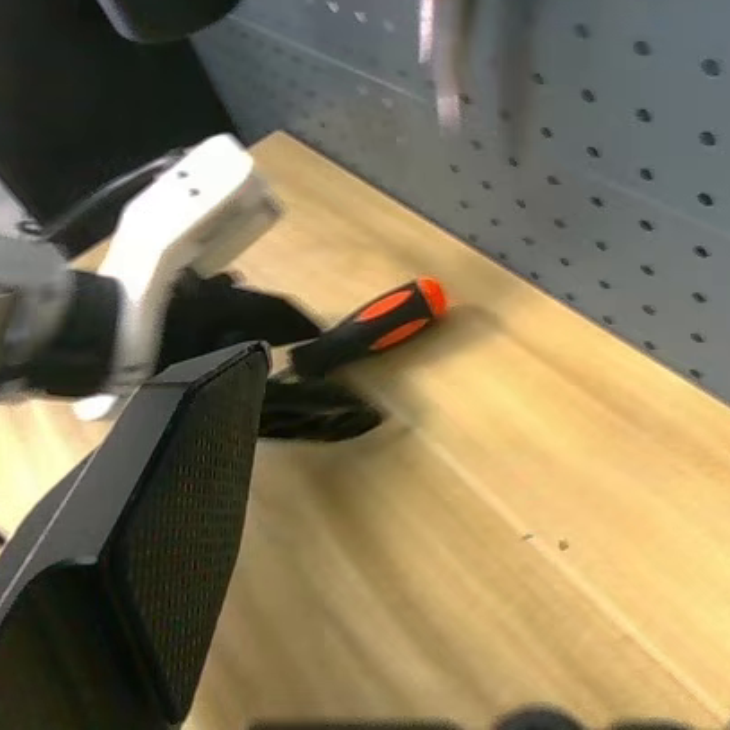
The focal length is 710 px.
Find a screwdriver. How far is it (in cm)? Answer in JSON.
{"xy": [388, 320], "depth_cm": 35.9}
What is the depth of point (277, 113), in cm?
55.8
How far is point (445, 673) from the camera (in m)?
0.261
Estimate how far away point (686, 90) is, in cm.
22.3
